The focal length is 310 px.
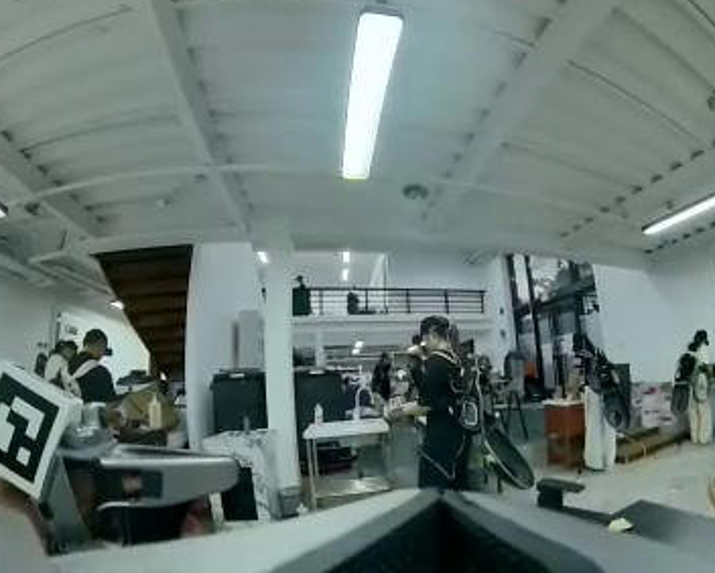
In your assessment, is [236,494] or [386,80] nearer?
[386,80]

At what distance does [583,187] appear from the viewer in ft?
8.042

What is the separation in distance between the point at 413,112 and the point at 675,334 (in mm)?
4648

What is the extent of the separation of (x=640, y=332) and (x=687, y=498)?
3317 mm

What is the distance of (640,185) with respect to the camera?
2187mm

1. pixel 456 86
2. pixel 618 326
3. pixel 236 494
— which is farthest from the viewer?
pixel 618 326

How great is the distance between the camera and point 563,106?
1690 mm

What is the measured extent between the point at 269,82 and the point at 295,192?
3.898ft

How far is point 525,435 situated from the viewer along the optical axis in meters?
2.964

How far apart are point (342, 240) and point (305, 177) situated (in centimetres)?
81.0

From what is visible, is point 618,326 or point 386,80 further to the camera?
point 618,326

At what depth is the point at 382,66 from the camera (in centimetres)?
134.1

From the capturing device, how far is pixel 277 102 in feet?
6.481

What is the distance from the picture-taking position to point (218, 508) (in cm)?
200.0

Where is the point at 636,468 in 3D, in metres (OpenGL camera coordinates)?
(2.698, -1.767, -1.859)

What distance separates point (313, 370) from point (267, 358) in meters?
0.497

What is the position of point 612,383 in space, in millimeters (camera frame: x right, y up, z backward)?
(2486, -898, -2236)

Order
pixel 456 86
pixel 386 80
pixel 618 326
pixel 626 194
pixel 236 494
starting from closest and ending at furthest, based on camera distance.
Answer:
1. pixel 386 80
2. pixel 456 86
3. pixel 236 494
4. pixel 626 194
5. pixel 618 326

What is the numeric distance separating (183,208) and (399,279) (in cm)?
320.9

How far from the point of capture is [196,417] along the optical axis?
2.822 meters

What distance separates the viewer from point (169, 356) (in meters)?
4.187

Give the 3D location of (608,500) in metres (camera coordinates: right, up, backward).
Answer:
(1.917, -1.690, -1.509)

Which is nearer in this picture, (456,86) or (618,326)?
(456,86)
